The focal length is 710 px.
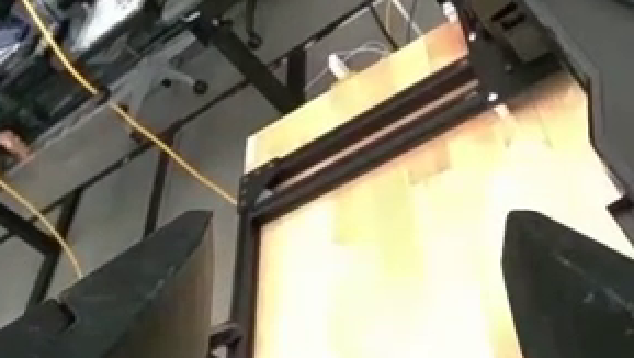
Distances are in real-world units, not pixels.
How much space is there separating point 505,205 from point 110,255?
266.6cm

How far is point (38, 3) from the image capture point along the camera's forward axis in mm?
2468

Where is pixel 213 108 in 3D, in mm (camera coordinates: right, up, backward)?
(-488, 332, -3309)

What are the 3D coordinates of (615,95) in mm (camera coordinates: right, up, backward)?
(95, 27, -231)

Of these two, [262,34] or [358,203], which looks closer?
[358,203]

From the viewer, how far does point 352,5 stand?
308.7 cm

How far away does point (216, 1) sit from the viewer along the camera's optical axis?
107.8 cm

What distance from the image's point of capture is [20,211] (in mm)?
3689

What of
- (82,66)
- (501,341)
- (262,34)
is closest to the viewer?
(501,341)

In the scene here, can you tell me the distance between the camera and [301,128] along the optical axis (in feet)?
3.013

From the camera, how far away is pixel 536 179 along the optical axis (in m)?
0.635

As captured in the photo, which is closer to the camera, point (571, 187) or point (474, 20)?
point (571, 187)

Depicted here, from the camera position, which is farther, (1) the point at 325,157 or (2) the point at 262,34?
(2) the point at 262,34

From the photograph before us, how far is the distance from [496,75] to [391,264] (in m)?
0.215

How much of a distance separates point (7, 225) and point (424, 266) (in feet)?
10.077

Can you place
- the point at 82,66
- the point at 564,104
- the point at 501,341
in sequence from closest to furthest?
1. the point at 501,341
2. the point at 564,104
3. the point at 82,66

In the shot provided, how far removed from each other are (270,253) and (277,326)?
102 millimetres

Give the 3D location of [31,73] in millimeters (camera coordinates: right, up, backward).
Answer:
(-911, 335, -2194)

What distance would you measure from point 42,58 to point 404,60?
5.450ft

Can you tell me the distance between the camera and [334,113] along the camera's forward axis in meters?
0.892

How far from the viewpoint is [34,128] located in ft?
15.853

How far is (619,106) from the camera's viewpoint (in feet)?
0.753

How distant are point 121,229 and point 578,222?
279.7 centimetres
